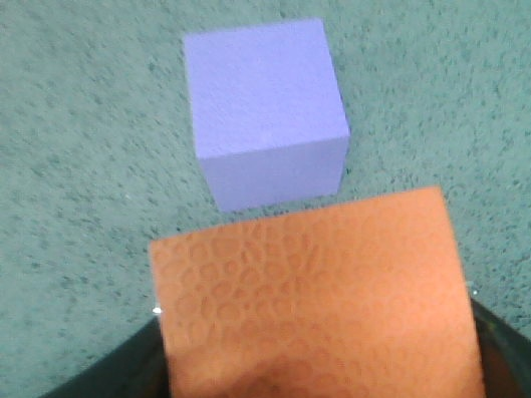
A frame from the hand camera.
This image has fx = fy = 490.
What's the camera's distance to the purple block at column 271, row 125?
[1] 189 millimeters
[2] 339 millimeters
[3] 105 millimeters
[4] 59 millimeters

[1] 189 millimeters

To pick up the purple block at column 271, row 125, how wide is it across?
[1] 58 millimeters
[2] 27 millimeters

[1] 58 millimeters

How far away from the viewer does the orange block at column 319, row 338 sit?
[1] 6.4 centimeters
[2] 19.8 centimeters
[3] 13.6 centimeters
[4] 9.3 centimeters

[4] 9.3 centimeters

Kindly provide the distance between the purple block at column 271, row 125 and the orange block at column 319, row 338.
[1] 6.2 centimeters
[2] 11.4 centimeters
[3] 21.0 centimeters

[2] 11.4 centimeters

